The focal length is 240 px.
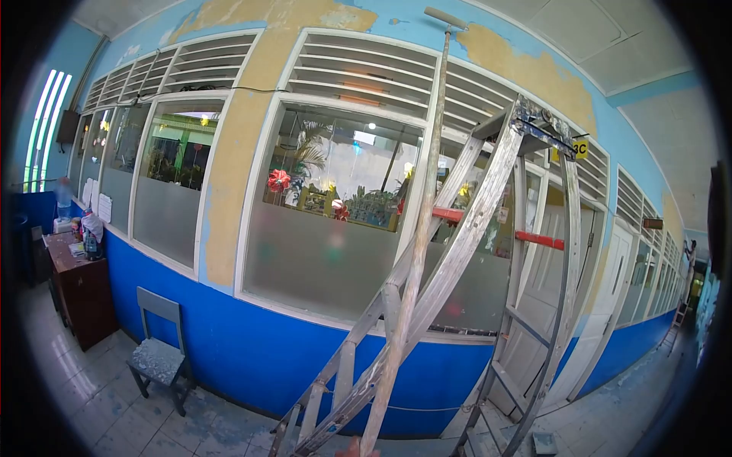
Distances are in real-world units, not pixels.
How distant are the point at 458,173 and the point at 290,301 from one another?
3.317ft

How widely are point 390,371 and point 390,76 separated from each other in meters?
1.346

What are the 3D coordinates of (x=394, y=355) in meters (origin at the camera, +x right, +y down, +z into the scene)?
(0.039, 0.202, 0.310)

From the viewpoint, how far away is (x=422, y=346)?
1179 millimetres

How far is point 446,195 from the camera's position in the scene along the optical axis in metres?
0.727

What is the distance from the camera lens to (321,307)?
1176 millimetres

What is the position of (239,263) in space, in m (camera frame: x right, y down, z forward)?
(-0.670, 0.218, 1.071)

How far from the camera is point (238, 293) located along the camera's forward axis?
3.580 feet

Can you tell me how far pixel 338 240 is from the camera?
126.8cm

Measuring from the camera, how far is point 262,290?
1.129 metres

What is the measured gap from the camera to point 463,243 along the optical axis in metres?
0.429

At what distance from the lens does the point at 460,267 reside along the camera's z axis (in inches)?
17.00

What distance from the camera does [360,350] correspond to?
30.98 inches

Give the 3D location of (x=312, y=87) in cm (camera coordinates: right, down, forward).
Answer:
(-31.0, -73.7, 111.6)

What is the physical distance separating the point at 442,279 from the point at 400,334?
0.510 feet

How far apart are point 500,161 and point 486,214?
0.118 metres

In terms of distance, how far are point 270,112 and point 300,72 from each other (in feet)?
1.075
